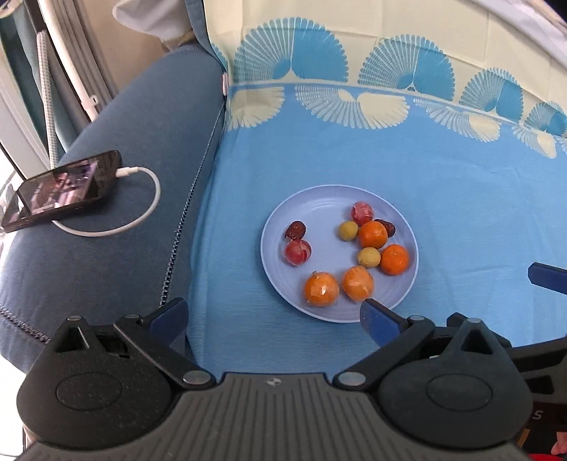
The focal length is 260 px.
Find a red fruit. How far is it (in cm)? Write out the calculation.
Location: (298, 250)
Endpoints: (287, 261), (307, 242)
Size in pixels = sqrt((307 - 287)**2 + (261 - 242)**2) = 28 px
Physical size ~ 3.3 cm
Depth = focal length * physical size / size in pixels = 260 * 3.3 / 28 = 30.6 cm
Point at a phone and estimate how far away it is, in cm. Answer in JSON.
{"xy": [85, 183], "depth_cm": 20.4}
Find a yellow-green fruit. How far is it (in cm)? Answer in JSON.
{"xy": [369, 256], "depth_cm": 30.7}
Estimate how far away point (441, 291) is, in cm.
28.8
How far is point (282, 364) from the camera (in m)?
0.26
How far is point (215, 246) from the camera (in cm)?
34.6
